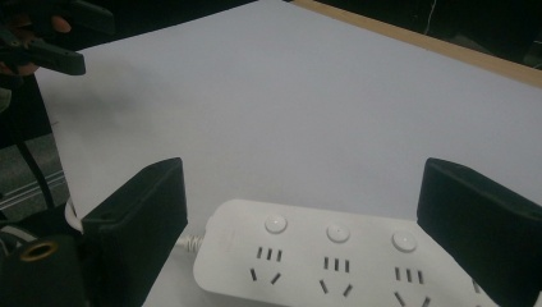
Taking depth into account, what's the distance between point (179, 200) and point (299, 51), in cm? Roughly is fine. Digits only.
42
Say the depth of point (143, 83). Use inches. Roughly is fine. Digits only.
16
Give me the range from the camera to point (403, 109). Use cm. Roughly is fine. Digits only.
33
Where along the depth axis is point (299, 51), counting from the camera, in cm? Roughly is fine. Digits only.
46
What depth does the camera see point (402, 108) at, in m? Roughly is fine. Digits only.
0.33
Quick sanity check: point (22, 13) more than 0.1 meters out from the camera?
Yes
